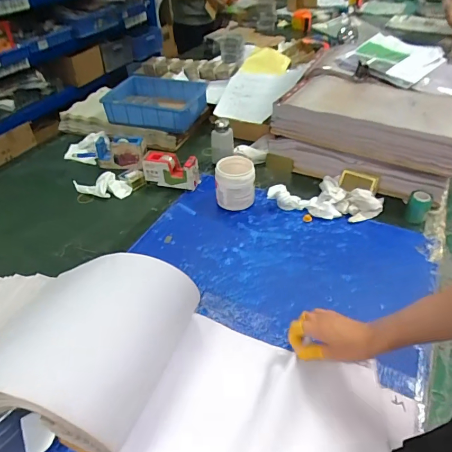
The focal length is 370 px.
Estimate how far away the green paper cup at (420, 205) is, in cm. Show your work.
Opposite edges: (424, 191), (411, 223)
Real span ~ 8.4 cm
Apparent span = sqrt((424 - 411)**2 + (223 - 191)**2) = 35 px
Distance from the camera = focal length * real span / apparent span = 370 * 8.4 / 35 = 88.8 cm
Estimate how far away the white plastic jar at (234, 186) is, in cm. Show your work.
Opposite edges: (234, 155), (234, 211)
Real span ~ 14.0 cm
Apparent span = 211 - 155 = 56 px
Distance from the camera = focal length * real span / apparent span = 370 * 14.0 / 56 = 92.5 cm
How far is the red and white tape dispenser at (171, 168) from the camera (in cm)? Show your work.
Opposite edges: (142, 166), (199, 174)
Real span ~ 15.8 cm
Apparent span = sqrt((199 - 142)**2 + (174 - 166)**2) = 58 px
Distance from the camera = focal length * real span / apparent span = 370 * 15.8 / 58 = 100.8 cm
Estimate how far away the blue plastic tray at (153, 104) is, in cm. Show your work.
Opposite edges: (101, 98), (206, 109)
Real span ~ 33.2 cm
Apparent span = sqrt((206 - 101)**2 + (109 - 98)**2) = 106 px
Distance from the camera = focal length * real span / apparent span = 370 * 33.2 / 106 = 115.9 cm
